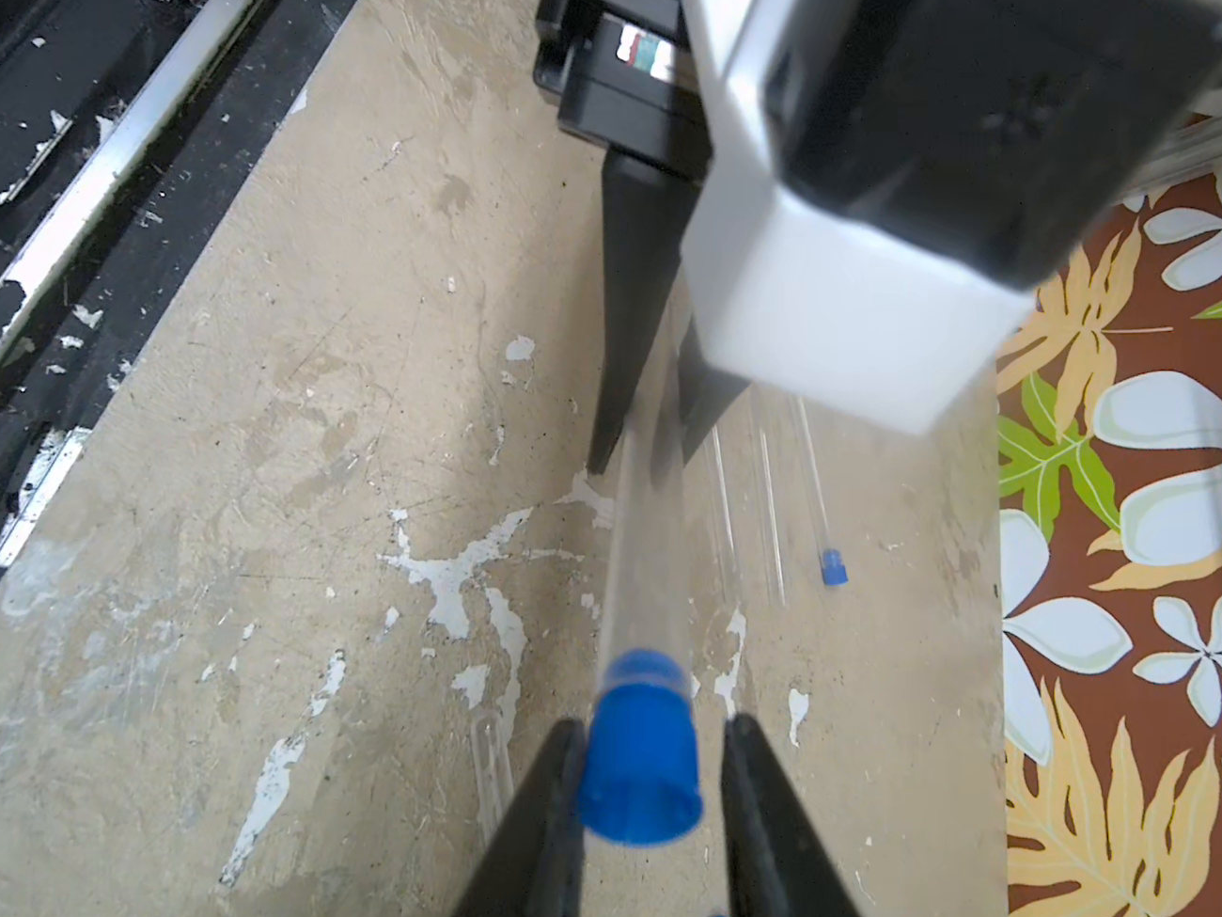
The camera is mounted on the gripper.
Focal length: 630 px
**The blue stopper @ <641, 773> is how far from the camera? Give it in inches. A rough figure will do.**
about 3 inches

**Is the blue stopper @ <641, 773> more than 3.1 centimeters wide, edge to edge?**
no

